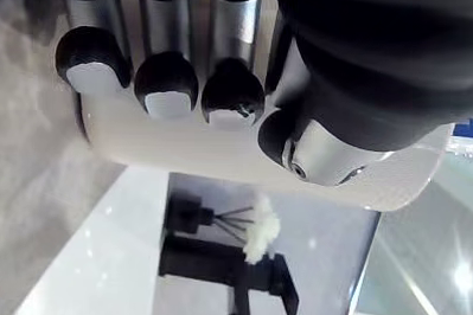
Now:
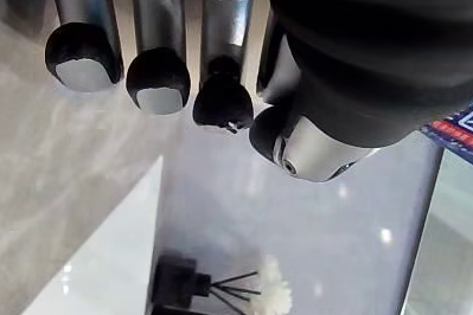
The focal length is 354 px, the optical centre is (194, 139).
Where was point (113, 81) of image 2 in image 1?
on the gripper
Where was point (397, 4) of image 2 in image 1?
on the gripper
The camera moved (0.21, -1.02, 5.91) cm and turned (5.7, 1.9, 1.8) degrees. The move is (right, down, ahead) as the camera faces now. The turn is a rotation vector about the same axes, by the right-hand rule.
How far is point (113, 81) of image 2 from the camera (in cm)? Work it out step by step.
Match in image 1: it moves with the camera, so can't triangulate
Depth by eye ≈ 10.2 cm
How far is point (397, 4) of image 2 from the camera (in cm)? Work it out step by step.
Match in image 1: it moves with the camera, so can't triangulate
Depth by eye ≈ 4.5 cm
